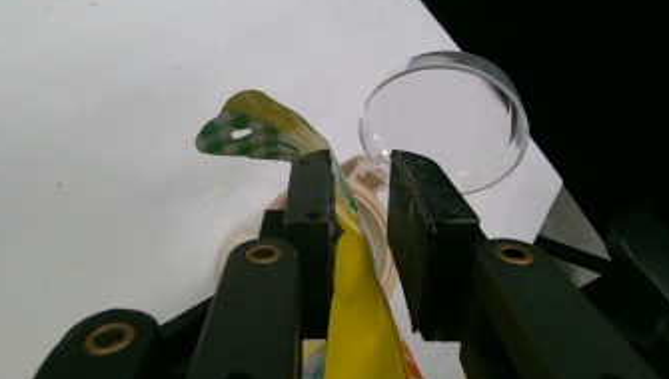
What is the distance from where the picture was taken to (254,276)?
6.8 centimetres

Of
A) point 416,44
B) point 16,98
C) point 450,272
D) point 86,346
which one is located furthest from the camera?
point 416,44

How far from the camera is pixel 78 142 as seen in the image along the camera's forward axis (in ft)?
0.857

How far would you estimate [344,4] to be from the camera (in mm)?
422

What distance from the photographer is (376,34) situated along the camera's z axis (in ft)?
1.422

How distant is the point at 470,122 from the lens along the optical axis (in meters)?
0.211

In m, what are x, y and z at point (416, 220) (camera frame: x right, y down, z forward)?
(0.016, 0.006, 0.088)

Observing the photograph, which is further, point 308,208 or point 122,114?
point 122,114

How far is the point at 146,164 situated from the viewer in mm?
279

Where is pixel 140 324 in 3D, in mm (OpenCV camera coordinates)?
(-28, 19, 61)

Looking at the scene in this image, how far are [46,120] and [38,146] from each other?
18 millimetres

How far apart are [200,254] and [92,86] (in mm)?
131

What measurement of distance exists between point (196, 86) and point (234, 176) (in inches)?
2.88

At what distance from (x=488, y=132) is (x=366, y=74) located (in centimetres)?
21.9

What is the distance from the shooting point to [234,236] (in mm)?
296

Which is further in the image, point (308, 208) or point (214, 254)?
point (214, 254)

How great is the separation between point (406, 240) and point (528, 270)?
0.095 ft

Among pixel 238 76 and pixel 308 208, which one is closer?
pixel 308 208

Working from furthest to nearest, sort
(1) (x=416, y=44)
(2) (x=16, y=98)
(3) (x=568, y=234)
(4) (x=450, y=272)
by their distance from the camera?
1. (3) (x=568, y=234)
2. (1) (x=416, y=44)
3. (2) (x=16, y=98)
4. (4) (x=450, y=272)

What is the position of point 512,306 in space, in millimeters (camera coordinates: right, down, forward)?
(25, 17, 63)

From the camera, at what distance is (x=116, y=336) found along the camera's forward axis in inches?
2.37

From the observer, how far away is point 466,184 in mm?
230

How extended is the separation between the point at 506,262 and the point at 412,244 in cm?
2.2
